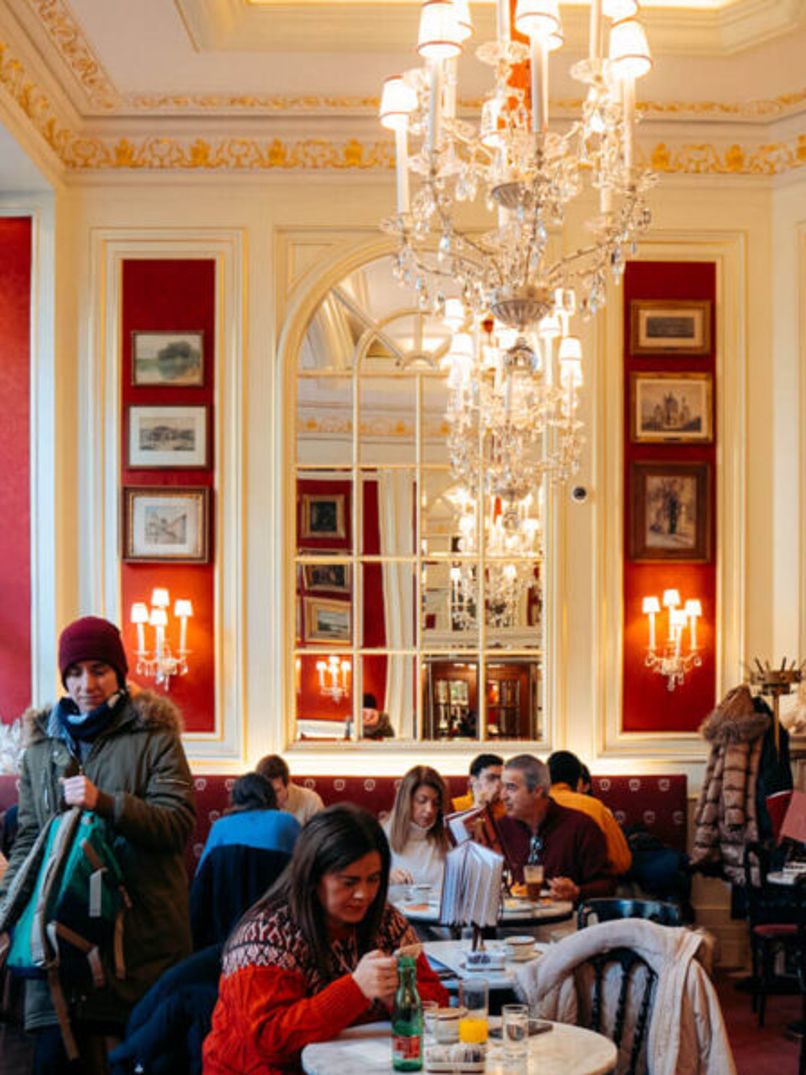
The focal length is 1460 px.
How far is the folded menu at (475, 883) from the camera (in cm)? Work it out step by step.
Edge pixels: (471, 839), (471, 925)
Physical span ≈ 28.6 cm
Span in pixels = 925 - 839 = 86 px
Depth = focal length × physical span / span in pixels = 1460 × 28.6 / 86 = 485.5 cm
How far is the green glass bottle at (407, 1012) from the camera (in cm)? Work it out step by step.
Edge pixels: (407, 951), (407, 1072)
Physical span ≈ 26.9 cm
Span in pixels = 1072 - 951 = 121 px
Depth = focal length × physical span / span in pixels = 1460 × 26.9 / 121 = 324.6 cm
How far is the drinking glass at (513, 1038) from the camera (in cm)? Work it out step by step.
Edge pixels: (515, 1003), (514, 1063)
Physical span ≈ 14.1 cm
Span in pixels = √((515 - 514)² + (1063 - 1003)²) = 60 px
Depth = focal length × physical span / span in pixels = 1460 × 14.1 / 60 = 343.1 cm
